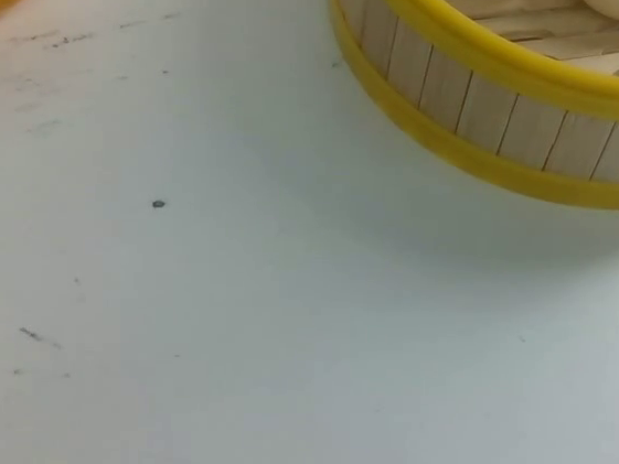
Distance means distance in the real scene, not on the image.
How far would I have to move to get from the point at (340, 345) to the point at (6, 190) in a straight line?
13 cm

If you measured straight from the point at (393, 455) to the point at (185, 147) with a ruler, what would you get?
14 cm

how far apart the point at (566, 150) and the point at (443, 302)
7 cm

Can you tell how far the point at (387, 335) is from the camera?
34 cm

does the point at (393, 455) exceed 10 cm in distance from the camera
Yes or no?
yes

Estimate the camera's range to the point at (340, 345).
34 cm

